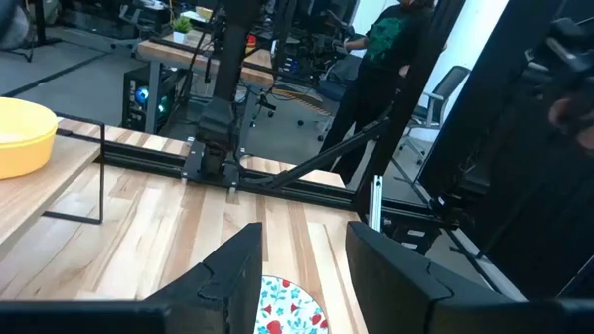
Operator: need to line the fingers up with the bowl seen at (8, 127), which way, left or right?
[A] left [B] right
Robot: A
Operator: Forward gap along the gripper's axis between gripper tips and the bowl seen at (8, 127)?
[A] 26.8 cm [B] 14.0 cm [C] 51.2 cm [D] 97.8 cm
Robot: A
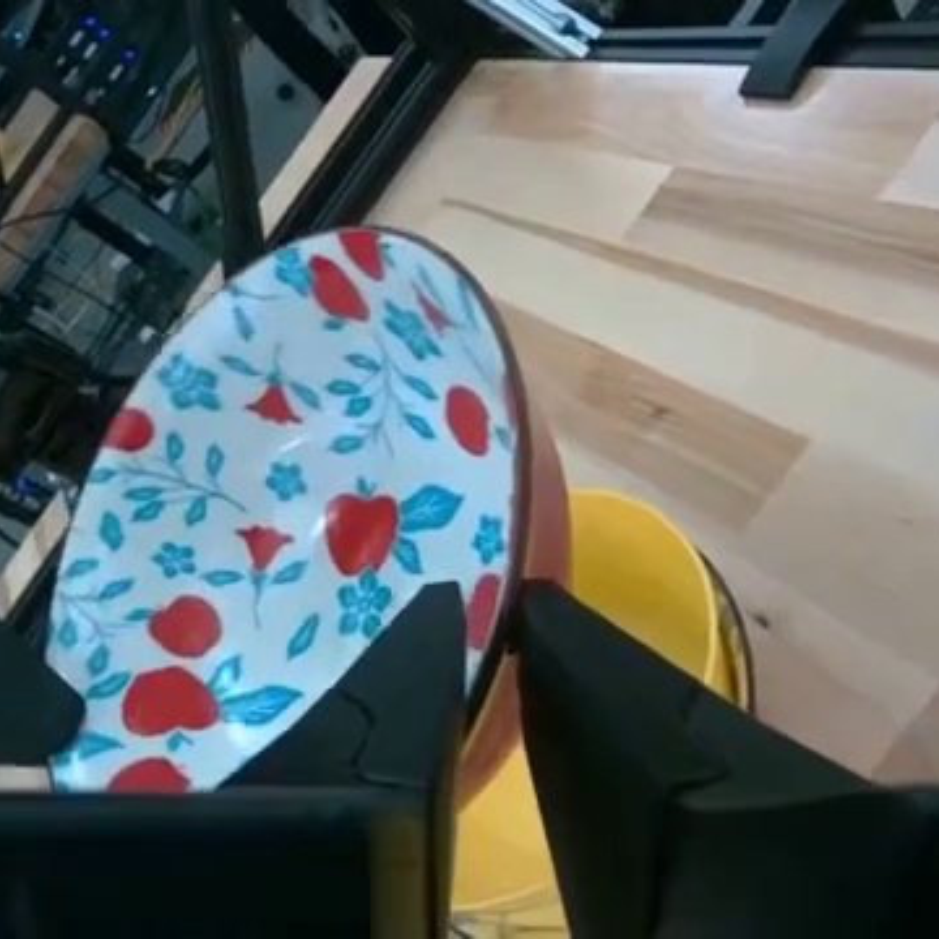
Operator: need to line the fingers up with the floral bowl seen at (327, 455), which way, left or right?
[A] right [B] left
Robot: B
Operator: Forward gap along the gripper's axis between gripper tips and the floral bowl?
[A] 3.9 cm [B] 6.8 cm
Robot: B
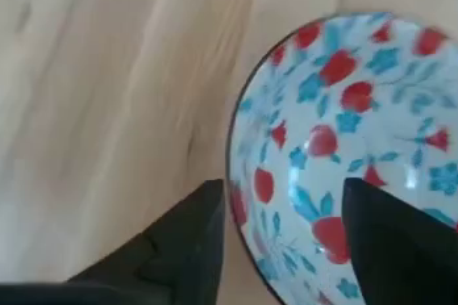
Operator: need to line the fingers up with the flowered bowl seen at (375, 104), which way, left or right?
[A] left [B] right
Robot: B
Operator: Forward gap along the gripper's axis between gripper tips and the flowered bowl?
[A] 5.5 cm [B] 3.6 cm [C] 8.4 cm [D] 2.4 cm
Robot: C
